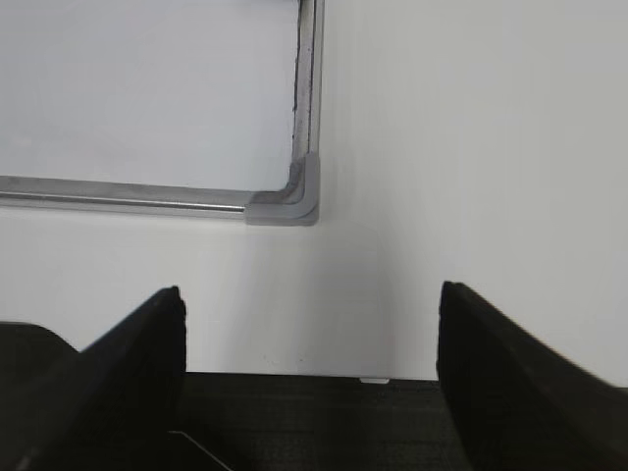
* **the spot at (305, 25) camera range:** 35.5 cm
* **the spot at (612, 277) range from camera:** 31.4 cm
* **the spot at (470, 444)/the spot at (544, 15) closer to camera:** The spot at (470, 444)
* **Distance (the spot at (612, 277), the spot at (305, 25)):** 27.2 cm
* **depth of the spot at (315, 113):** 33.6 cm
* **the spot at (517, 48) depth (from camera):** 36.7 cm
